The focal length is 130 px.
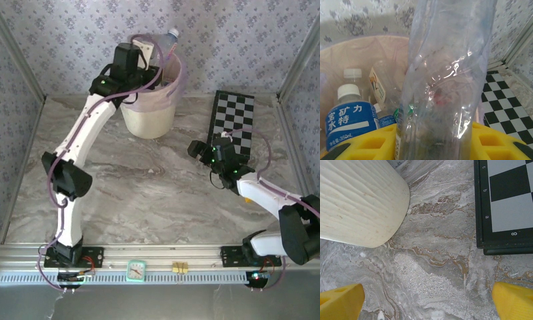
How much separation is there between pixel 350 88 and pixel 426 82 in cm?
18.3

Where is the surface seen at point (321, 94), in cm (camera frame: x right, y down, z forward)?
(-18.7, 2.4, 22.7)

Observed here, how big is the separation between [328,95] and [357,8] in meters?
0.17

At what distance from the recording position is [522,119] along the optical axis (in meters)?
0.44

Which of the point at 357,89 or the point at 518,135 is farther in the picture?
the point at 518,135

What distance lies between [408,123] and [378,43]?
22.5 cm

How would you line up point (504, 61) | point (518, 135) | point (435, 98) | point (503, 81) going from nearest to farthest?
point (435, 98), point (518, 135), point (503, 81), point (504, 61)

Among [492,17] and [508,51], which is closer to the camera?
[492,17]

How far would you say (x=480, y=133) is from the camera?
71 millimetres

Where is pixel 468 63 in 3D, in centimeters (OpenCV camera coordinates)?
(2.1, -0.9, 6.7)

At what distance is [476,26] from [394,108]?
0.19m

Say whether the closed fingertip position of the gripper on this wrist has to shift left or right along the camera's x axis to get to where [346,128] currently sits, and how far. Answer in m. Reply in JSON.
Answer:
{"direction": "left", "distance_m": 0.097}

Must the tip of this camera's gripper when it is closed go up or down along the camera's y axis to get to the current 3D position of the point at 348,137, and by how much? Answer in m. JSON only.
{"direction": "down", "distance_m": 0.030}

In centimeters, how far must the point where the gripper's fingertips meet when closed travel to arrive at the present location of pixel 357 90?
16.8

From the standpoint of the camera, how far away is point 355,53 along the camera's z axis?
9.79 inches

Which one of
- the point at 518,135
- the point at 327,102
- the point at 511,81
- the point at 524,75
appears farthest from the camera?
the point at 524,75

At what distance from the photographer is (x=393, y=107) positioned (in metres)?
0.22

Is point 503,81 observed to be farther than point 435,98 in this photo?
Yes

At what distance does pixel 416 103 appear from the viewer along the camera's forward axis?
6.4 centimetres

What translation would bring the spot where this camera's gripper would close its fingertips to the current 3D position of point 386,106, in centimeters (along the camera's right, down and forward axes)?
(-7.3, 1.0, 13.2)

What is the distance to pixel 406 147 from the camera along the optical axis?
0.06m

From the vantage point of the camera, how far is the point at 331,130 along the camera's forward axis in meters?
0.15

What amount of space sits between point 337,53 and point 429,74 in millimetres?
234

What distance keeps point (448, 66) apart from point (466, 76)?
0.01 meters

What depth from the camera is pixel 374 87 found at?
0.25m

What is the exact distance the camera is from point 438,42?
69 mm

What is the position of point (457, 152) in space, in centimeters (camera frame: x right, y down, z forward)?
(1.4, 3.4, 6.0)
